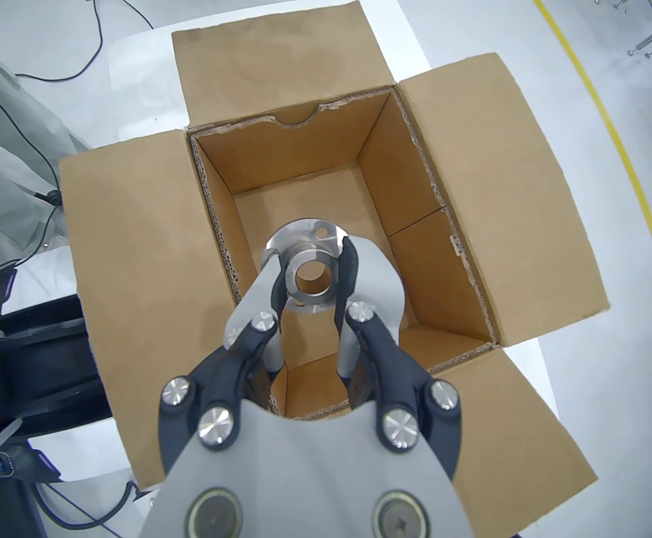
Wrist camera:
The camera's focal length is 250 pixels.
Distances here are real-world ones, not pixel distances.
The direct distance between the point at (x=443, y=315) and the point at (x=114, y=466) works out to 0.807 m.
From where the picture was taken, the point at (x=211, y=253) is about 0.221 m away.
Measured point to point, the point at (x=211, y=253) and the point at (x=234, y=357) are 0.167 m apart.
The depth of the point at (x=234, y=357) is 0.075 m.
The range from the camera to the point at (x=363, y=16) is 0.267 m.
